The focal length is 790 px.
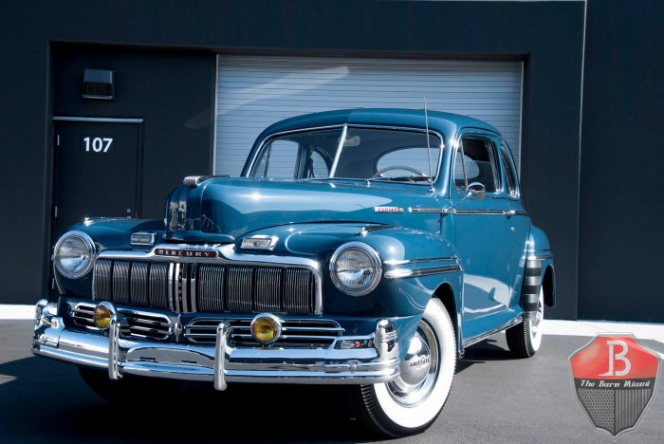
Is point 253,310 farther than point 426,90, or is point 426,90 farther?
point 426,90

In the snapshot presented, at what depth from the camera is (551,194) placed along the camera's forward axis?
930cm

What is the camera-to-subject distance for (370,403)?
3.69 meters

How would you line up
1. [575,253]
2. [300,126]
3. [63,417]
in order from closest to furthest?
[63,417]
[300,126]
[575,253]

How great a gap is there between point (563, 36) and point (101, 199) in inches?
232

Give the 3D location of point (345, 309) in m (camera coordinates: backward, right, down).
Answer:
(-3.60, 0.06, 0.40)

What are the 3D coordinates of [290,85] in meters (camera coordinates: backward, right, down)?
(-9.94, -0.52, -1.71)

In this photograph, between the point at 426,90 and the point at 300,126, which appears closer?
the point at 300,126

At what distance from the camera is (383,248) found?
3.63 m

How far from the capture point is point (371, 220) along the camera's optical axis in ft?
13.8

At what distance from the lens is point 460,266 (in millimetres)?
4363

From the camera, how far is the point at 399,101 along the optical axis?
988 cm

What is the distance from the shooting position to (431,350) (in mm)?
4152

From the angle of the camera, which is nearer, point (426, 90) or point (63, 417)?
point (63, 417)

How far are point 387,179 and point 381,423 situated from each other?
1.64 meters

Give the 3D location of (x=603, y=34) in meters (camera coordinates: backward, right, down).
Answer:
(-9.52, 3.26, -2.25)

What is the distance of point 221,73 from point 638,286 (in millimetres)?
5701

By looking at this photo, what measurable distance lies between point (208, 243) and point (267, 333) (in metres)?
0.57

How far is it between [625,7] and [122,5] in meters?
6.04

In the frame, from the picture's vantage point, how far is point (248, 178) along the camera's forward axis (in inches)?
170

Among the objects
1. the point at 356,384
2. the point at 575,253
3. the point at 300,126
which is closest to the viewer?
the point at 356,384

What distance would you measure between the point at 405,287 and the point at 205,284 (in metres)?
0.94

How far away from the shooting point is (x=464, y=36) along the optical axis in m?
9.45
